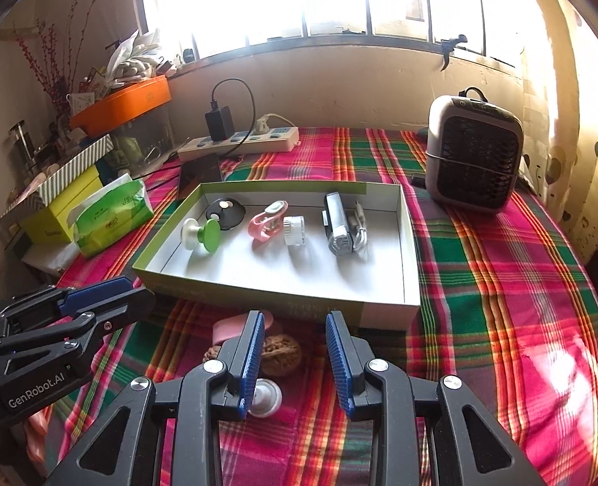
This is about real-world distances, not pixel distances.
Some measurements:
As the crow flies, the point at 179,310 to the point at 337,347 is 16.5 cm.
The camera sees the point at 337,347 at a depth of 9.0 cm.
The point at 151,149 lies at roughly 51.8 cm from the camera.
Looking through the camera, the point at 127,134 is about 43.6 cm away.
The range from the camera to the point at 260,280 is 21.4 cm.
From the camera, the point at 257,211 is more distant than the point at 224,325 by 12.8 cm.
Measured from the camera, the point at 179,310 is 19.9 cm away.
